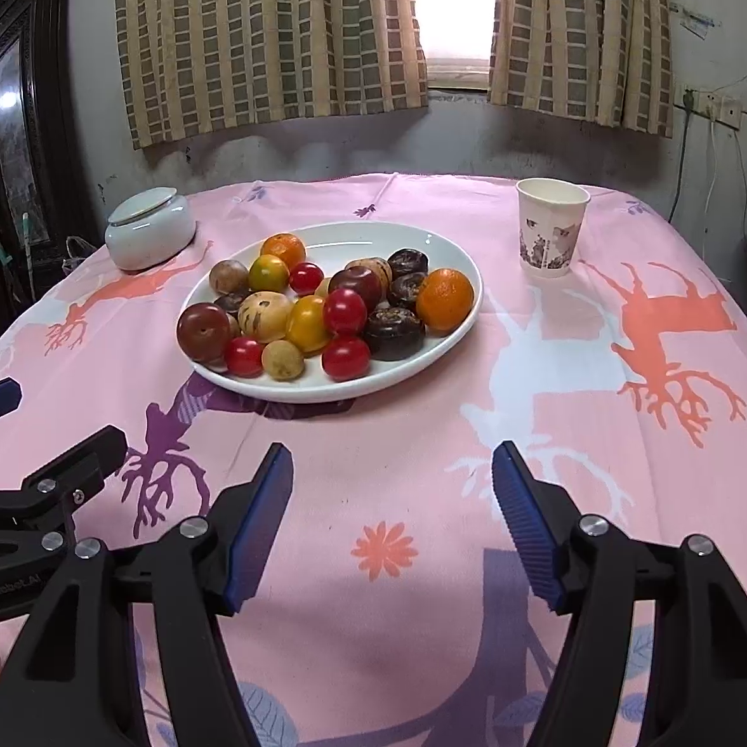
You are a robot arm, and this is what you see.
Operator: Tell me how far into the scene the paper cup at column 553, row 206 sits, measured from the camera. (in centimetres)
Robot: 30.1
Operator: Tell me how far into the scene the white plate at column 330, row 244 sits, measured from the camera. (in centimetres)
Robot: 40.1
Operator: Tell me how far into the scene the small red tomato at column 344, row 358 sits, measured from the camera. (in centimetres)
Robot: 25.0
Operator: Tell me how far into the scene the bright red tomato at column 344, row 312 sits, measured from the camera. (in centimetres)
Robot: 25.2
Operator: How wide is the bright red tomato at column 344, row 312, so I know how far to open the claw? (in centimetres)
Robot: 2.9
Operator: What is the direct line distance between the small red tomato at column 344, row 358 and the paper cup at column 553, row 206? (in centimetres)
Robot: 21.8
